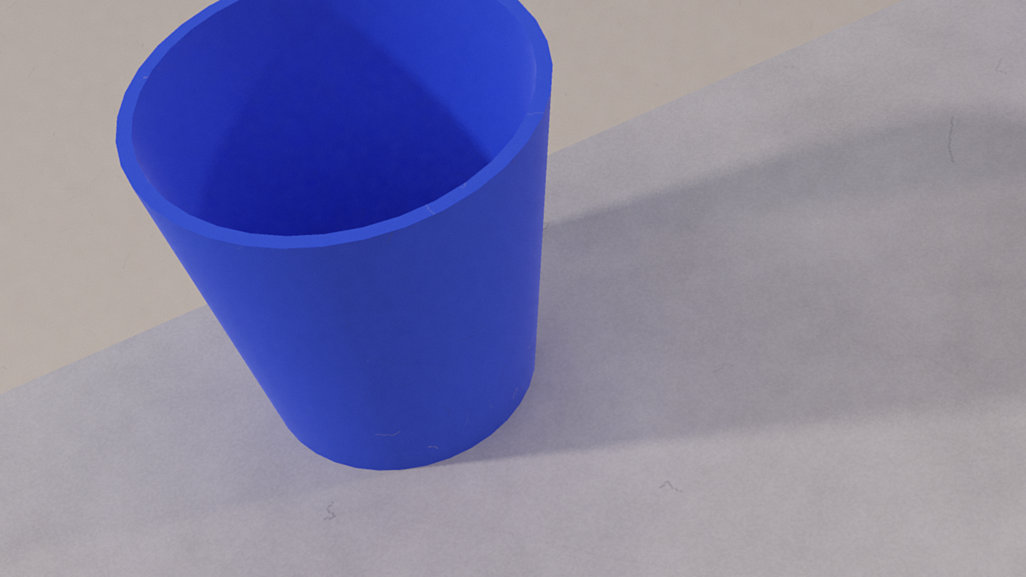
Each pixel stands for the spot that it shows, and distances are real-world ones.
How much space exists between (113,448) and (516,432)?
8.7cm

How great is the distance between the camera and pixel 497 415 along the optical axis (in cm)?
36.0

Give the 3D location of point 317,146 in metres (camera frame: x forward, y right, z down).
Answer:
(0.373, -0.042, -0.030)

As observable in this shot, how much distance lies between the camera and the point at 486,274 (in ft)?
1.053

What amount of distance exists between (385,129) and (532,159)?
0.067 metres

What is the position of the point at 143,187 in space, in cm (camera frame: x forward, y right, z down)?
(31.2, -6.6, -1.8)

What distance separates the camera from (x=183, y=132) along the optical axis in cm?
34.6

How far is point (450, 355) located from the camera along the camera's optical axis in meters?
0.332

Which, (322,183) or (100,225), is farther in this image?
(100,225)

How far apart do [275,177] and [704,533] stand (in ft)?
0.384

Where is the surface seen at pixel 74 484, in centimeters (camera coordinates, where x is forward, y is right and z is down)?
(36.9, -9.3, 4.1)

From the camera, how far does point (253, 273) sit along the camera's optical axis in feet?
1.003

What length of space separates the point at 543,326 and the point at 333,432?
0.057 metres

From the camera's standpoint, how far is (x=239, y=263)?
305 mm

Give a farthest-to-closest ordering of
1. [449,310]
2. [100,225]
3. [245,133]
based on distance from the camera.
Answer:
[100,225], [245,133], [449,310]

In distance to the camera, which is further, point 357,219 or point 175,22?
point 175,22

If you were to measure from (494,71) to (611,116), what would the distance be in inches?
41.78

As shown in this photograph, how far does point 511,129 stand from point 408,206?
43mm

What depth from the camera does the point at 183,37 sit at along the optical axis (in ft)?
1.122

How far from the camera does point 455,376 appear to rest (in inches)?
13.33

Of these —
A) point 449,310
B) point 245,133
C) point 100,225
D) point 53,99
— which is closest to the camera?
point 449,310

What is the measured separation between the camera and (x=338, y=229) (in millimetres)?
385
